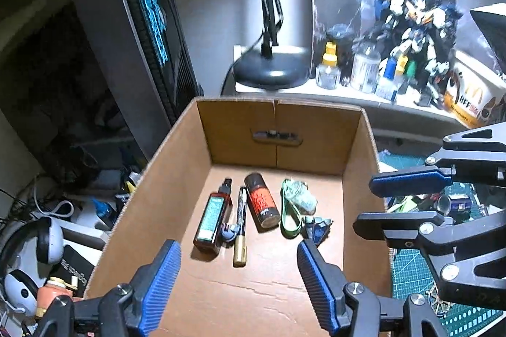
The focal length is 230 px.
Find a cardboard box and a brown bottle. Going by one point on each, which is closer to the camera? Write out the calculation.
Cardboard box: pixel (244, 325), depth ≈ 26.8 cm
Brown bottle: pixel (218, 207), depth ≈ 34.9 cm
Depths: 26.8 < 34.9
Answer: cardboard box
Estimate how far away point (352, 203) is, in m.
0.311
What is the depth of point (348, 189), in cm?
34.7
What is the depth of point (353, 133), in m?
0.324
